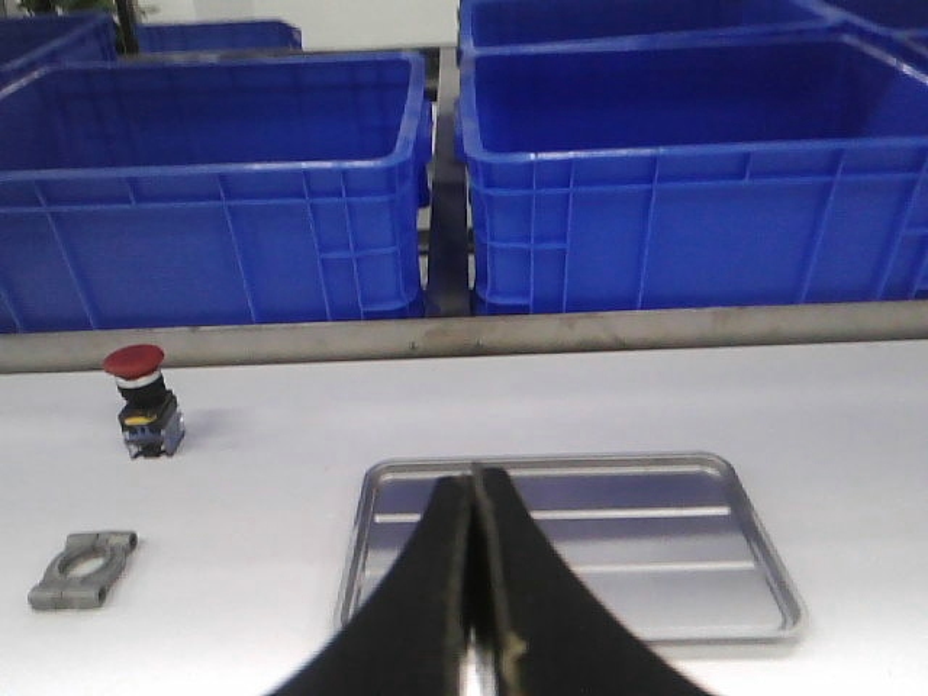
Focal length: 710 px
What's the straight-line gap from fingertip to the red button?
42.5 centimetres
